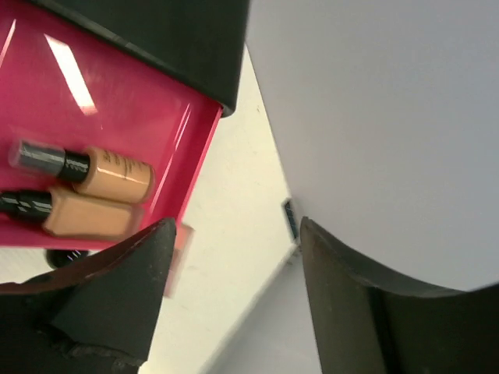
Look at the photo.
The off-center distance of the bottle at x=99, y=173 from the gripper centerline is 10.0 centimetres to the left.
Looking down the gripper's axis, the fingertips are behind the bottle at x=99, y=173 by 6.3 centimetres.
